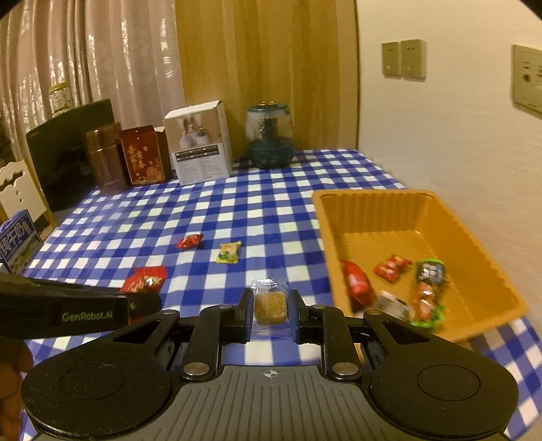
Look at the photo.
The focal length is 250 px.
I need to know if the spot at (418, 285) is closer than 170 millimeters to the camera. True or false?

false

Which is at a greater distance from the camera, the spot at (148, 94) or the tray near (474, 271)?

the spot at (148, 94)

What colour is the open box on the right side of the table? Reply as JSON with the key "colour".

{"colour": "light brown"}

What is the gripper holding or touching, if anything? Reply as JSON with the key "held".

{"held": "small wrapped item with a yellowish centre"}

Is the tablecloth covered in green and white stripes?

No, the tablecloth has a blue and white checked pattern.

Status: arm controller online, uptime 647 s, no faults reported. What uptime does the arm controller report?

The arm controller reports an uptime of 647 s.

